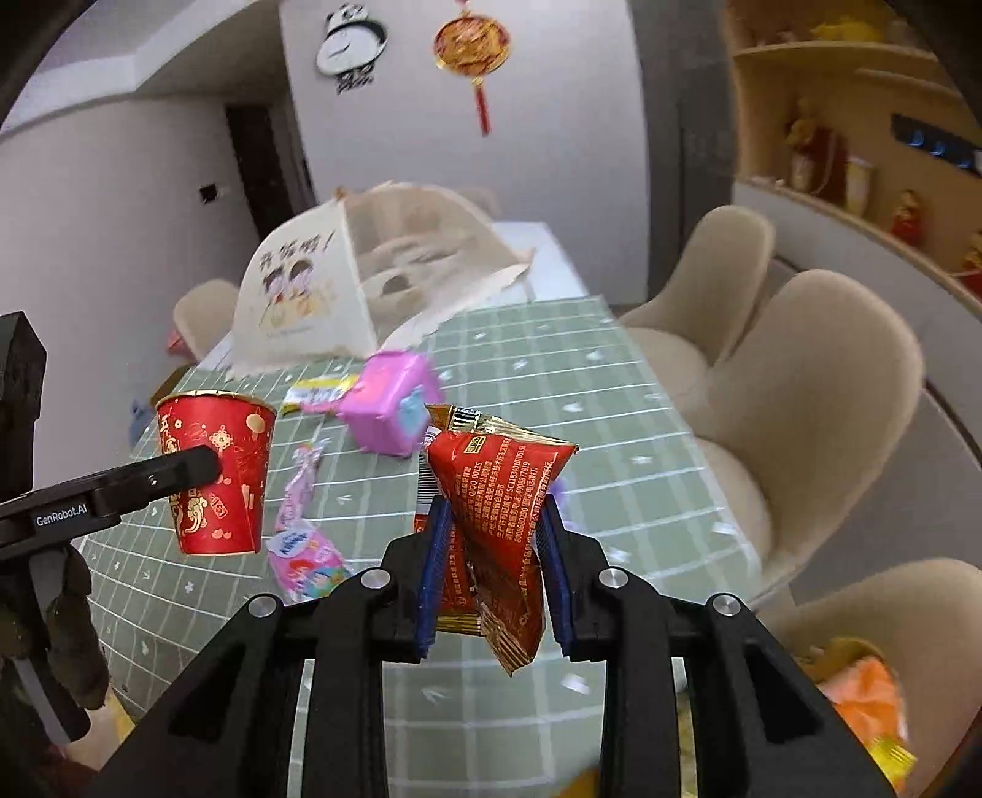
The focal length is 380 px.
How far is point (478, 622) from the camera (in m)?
0.120
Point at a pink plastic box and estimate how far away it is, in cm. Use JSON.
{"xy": [383, 411], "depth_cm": 35.0}
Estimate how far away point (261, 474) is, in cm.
17.9
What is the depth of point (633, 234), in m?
1.849
